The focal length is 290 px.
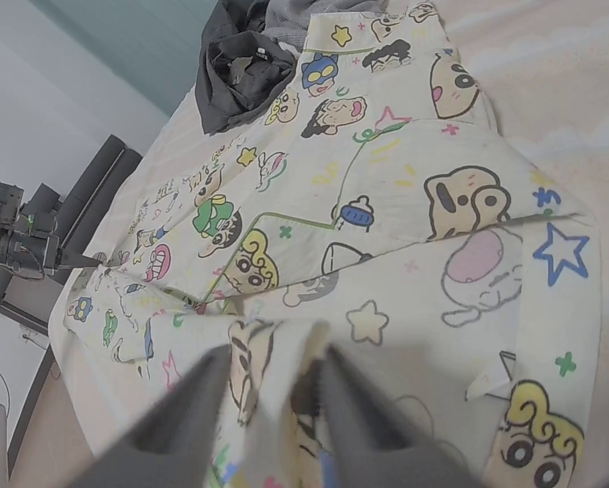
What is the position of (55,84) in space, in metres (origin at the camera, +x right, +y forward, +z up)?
(-1.893, 1.524, 1.157)

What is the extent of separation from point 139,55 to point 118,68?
0.31 metres

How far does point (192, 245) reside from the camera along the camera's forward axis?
0.29m

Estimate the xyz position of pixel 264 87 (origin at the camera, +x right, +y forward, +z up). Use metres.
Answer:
(-0.050, 0.351, 0.206)

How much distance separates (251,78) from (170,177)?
9.98 inches

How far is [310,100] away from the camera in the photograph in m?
0.27

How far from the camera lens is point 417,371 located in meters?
0.12

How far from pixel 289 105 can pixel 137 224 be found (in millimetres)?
346

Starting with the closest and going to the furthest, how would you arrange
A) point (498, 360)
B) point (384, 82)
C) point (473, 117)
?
point (498, 360) → point (473, 117) → point (384, 82)

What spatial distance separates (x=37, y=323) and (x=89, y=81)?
1953 millimetres

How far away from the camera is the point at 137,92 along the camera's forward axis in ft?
6.71

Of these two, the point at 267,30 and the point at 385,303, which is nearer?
the point at 385,303

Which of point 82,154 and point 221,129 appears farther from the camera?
point 82,154

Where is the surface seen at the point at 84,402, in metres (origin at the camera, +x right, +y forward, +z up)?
(-0.257, 0.282, -0.206)

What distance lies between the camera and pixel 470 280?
0.12 m

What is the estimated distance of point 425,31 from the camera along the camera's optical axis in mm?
202

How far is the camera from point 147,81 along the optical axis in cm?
195.8

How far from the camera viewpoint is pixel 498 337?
102 millimetres

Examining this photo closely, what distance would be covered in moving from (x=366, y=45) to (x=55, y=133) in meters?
2.50

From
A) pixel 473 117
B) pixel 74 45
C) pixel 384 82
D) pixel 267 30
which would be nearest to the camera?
pixel 473 117

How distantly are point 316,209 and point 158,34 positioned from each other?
2178mm

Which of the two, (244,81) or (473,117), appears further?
(244,81)

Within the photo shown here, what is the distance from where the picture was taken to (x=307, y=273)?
0.578 ft
